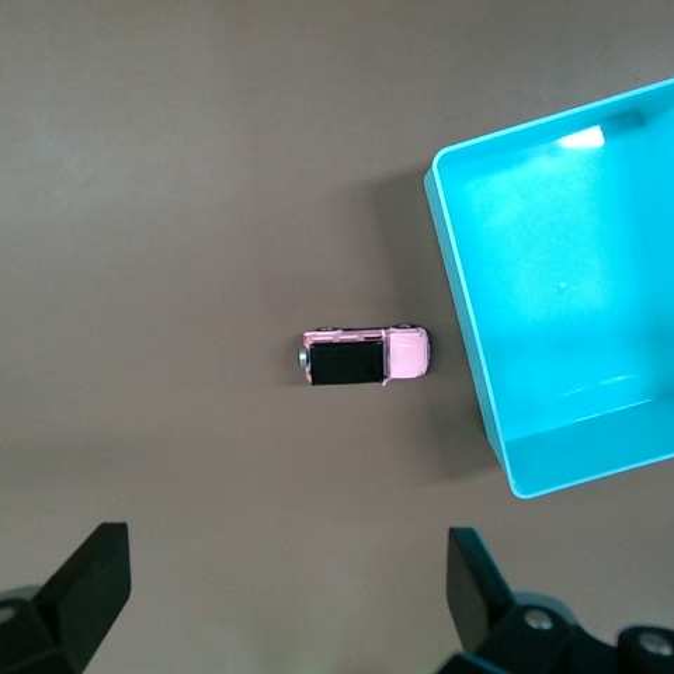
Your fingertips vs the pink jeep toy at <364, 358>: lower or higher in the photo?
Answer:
Lower.
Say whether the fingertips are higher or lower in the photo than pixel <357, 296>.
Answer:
Lower.
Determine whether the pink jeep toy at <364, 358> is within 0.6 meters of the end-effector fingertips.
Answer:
Yes.
